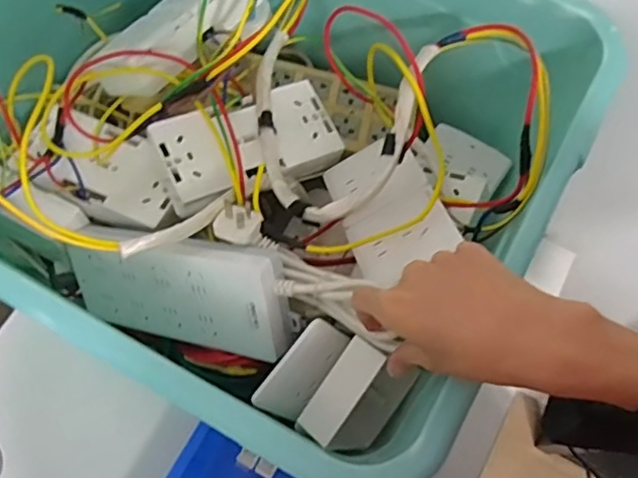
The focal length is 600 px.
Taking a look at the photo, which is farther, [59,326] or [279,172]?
[279,172]

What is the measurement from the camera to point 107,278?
562 mm

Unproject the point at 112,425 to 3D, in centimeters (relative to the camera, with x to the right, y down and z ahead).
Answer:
(-25.4, 23.0, 71.8)

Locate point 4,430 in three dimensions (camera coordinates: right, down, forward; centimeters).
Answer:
(-37.3, 22.8, 69.2)

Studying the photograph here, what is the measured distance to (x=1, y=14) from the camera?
624mm

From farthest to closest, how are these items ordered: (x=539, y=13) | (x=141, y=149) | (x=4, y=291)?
(x=141, y=149) → (x=539, y=13) → (x=4, y=291)

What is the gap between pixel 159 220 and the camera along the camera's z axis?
0.564 m

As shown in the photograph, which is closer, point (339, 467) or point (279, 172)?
point (339, 467)

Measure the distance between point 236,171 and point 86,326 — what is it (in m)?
0.185

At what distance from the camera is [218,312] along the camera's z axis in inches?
19.81

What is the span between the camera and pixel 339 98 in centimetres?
66.5

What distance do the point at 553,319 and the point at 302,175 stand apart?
0.321 metres

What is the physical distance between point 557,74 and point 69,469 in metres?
0.675

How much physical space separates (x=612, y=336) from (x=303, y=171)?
33.4 centimetres

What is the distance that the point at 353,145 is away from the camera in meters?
0.647

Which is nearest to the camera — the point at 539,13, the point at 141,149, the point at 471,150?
the point at 539,13

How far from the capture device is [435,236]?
1.607ft

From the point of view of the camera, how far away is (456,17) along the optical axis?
0.583m

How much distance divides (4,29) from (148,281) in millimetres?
326

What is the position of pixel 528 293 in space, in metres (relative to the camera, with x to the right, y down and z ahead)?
(0.116, 0.031, 0.331)

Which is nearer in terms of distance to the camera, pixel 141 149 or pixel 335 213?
pixel 335 213

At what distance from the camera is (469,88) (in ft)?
2.180

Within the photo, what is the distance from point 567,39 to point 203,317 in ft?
1.291
